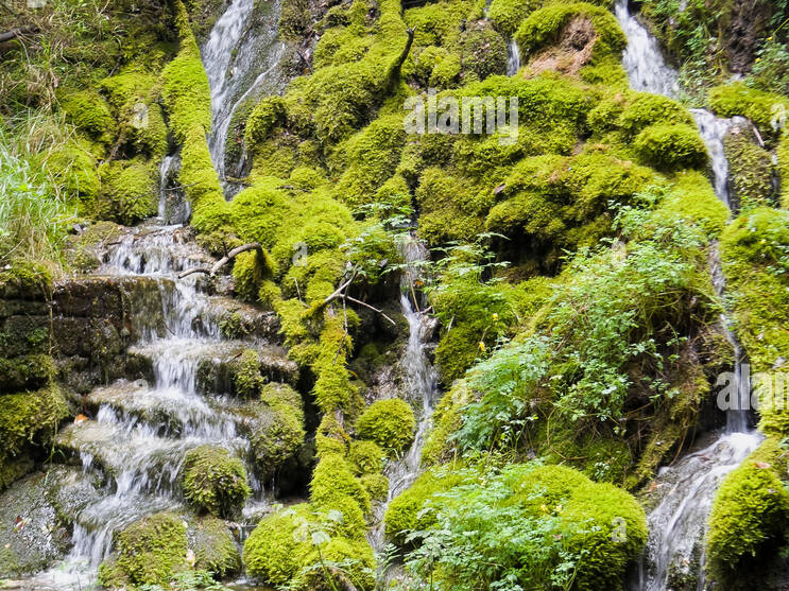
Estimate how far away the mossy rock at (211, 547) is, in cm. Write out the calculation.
Endpoints: (214, 517), (215, 577)
Physical span ≈ 35.5 cm
Apparent span = √((215 − 214)² + (577 − 517)²) = 60 px
Focal length ≈ 930 px
Depth = focal length × physical span ÷ apparent span = 930 × 35.5 ÷ 60 = 550.2 cm
